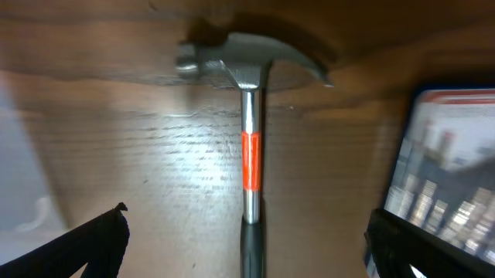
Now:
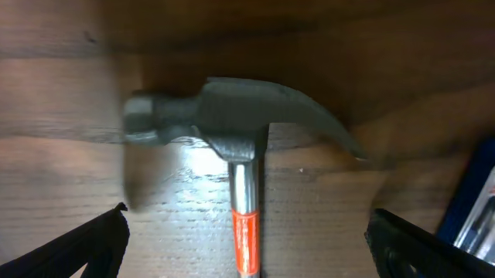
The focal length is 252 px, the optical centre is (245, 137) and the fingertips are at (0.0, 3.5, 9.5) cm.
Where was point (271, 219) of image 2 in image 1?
[270, 150]
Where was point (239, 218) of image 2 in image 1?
[247, 137]
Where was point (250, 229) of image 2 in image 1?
[254, 147]
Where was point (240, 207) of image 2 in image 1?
[248, 128]
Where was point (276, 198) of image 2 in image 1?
[274, 132]
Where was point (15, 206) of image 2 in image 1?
[77, 139]
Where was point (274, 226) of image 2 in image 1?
[272, 157]
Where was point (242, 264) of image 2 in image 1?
[247, 180]
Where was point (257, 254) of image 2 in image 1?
[259, 173]
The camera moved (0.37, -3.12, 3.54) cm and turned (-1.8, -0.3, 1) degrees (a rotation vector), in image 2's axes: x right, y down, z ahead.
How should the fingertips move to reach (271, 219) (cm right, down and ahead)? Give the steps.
Same point in image 1: (270, 150)
Lens distortion: small
Corrected for the turn = (270, 150) rotated by (1.8, 0.3, -1) degrees = (271, 142)
Disparity in y = 142 − 219 = -77 px
Pixels from centre = 142 − 137 = 5 px
Depth = (focal length × move down − pixels from centre × move ahead) / disparity = (252 × (-3.12) − 5 × 3.54) / (-77) = (-786.24 − 17.7) / (-77) = -803.94 / (-77) = 10.4 cm
Right of the camera = (x − centre x) × depth / focal length = (271 − 245) × 10.4 / 252 = 1.1 cm
Down from the camera = (y − centre y) × depth / focal length = (219 − 137) × 10.4 / 252 = 3.4 cm
From the fingertips = (right, down, depth) − fingertips = (1.1, 3.4, 10.4) − (0.0, 3.5, 9.5) = (1.1, -0.1, 0.9) cm
Between the fingers? maybe
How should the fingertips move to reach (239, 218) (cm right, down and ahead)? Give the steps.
Same point in image 1: (247, 137)
Lens distortion: small
Corrected for the turn = (247, 137) rotated by (1.8, 0.3, -1) degrees = (248, 129)
Disparity in y = 129 − 218 = -89 px
Pixels from centre = 129 − 137 = -8 px
Depth = (focal length × move down − pixels from centre × move ahead) / disparity = (252 × (-3.12) − (-8) × 3.54) / (-89) = (-786.24 − (-28.32)) / (-89) = -757.92 / (-89) = 8.5 cm
Right of the camera = (x − centre x) × depth / focal length = (239 − 245) × 8.5 / 252 = -0.2 cm
Down from the camera = (y − centre y) × depth / focal length = (218 − 137) × 8.5 / 252 = 2.7 cm
From the fingertips = (right, down, depth) − fingertips = (-0.2, 2.7, 8.5) − (0.0, 3.5, 9.5) = (-0.2, -0.8, -1.0) cm
Between the fingers? maybe
